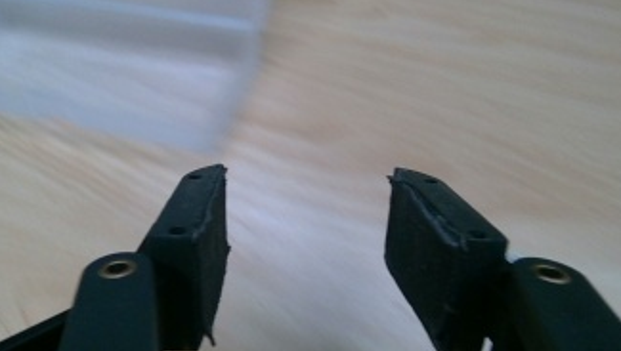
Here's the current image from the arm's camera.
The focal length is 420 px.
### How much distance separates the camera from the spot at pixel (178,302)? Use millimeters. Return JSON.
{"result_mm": 73}

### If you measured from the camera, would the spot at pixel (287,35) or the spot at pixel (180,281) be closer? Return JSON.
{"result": "spot at pixel (180,281)"}

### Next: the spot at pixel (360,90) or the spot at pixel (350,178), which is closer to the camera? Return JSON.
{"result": "spot at pixel (350,178)"}

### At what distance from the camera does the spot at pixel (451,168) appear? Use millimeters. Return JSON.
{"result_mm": 185}

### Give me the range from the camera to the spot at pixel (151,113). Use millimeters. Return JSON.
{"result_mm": 202}

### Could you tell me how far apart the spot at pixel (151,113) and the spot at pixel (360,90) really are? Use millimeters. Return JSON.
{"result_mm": 105}

